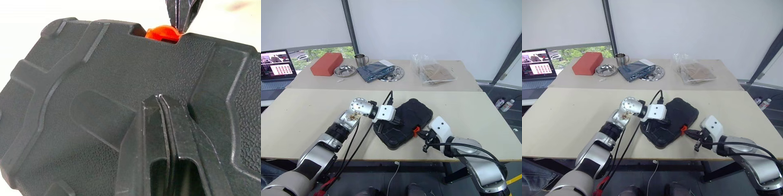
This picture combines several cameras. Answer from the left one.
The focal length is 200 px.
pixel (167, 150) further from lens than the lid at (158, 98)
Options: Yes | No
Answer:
No
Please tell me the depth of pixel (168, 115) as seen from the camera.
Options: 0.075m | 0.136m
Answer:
0.075m
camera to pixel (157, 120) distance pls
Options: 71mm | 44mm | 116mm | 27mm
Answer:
71mm
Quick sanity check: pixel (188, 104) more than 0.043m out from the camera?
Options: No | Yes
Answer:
Yes
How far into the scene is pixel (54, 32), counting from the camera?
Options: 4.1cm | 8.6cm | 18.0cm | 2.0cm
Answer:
18.0cm
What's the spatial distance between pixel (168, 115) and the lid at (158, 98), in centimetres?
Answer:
1.8cm.
